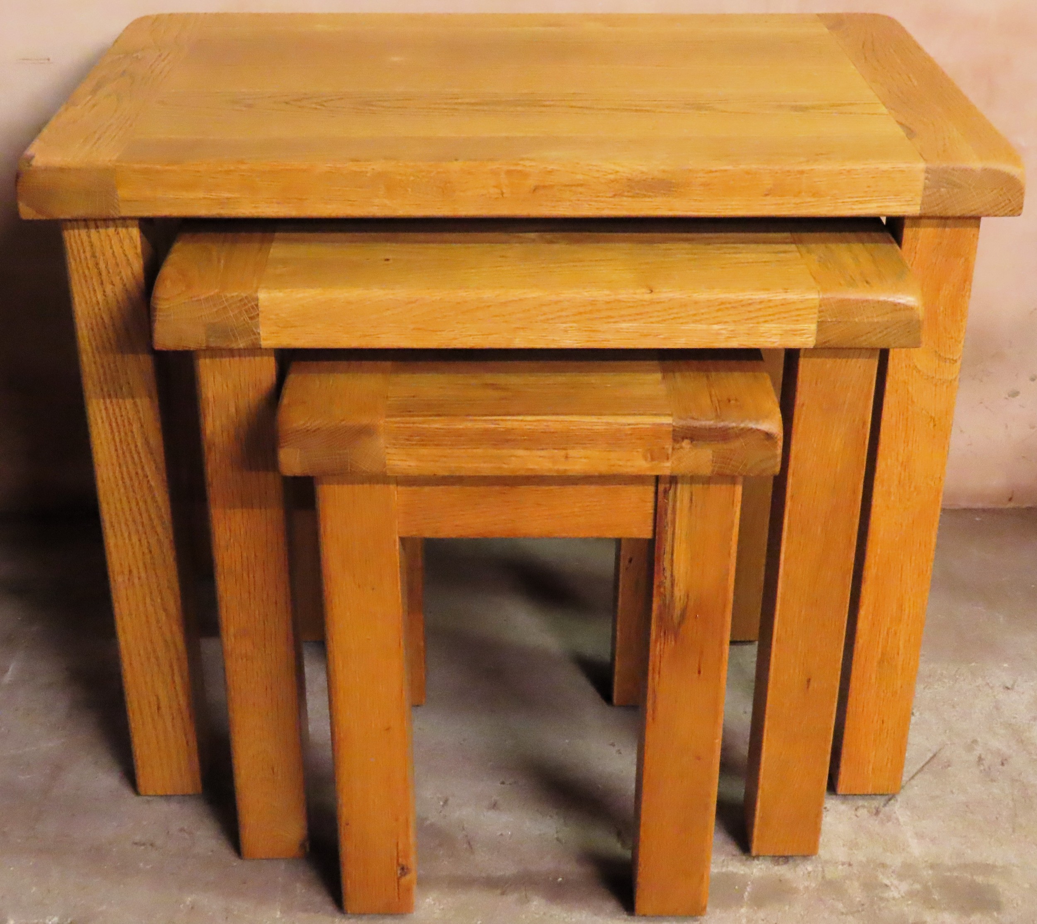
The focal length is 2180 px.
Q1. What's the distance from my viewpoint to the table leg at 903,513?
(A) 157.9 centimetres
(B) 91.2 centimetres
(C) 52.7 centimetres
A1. (A)

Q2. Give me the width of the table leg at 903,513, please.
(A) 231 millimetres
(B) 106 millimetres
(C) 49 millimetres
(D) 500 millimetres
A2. (C)

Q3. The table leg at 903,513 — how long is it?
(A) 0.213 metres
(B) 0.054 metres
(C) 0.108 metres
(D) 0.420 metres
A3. (D)

